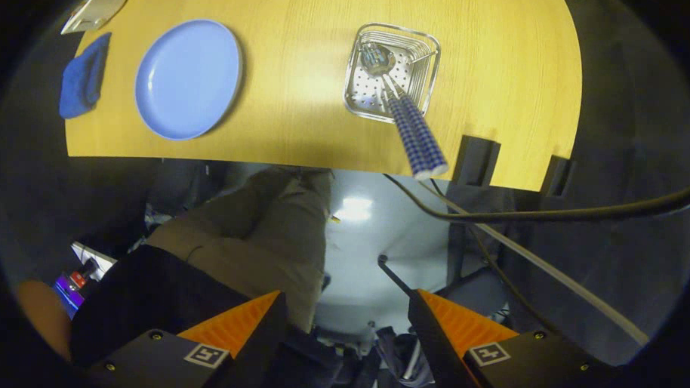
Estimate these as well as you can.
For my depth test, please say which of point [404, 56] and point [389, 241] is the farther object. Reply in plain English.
Point [389, 241] is more distant.
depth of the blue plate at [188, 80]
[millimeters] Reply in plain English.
Somewhere near 270 mm.
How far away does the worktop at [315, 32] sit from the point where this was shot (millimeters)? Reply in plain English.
About 245 mm.
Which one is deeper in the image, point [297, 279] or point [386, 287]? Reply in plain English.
Point [386, 287] sits farther back.
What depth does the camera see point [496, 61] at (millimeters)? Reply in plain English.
It's roughly 242 mm from the lens.
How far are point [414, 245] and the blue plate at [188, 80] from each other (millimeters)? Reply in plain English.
That's roughly 1259 mm.
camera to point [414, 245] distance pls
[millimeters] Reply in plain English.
1257 mm.
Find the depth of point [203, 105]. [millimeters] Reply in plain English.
288 mm, roughly.
